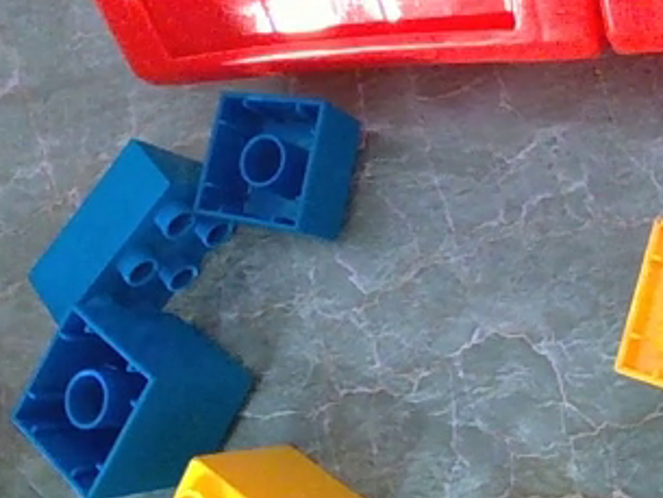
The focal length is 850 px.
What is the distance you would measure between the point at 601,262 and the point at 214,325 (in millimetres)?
105

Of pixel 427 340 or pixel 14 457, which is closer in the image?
pixel 427 340

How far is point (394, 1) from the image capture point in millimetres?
176

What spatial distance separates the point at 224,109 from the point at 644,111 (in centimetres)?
10.1

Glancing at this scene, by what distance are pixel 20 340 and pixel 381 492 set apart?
129 mm

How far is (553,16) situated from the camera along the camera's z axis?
15.9cm

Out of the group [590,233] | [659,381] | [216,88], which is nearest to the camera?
[659,381]

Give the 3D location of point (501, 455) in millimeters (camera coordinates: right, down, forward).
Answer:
(37, 45, 192)

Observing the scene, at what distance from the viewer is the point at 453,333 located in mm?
201

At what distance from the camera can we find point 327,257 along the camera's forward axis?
0.220 m

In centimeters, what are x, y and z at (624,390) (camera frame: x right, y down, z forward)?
(6.2, 2.9, 18.1)

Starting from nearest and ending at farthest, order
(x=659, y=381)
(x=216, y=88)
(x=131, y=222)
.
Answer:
(x=659, y=381) → (x=131, y=222) → (x=216, y=88)

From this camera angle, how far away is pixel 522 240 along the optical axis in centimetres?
19.5

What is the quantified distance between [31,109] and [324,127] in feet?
0.429

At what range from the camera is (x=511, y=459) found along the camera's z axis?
0.190 meters

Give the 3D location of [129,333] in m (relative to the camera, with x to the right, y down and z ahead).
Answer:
(-0.047, 0.019, 0.203)

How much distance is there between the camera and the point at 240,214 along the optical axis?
8.62 inches

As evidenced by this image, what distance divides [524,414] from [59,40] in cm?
19.4

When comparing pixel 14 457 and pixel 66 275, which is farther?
pixel 14 457

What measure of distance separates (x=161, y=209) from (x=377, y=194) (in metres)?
0.054

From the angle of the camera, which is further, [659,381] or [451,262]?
[451,262]

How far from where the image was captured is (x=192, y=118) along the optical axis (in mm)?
249

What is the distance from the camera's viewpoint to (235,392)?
21.8cm
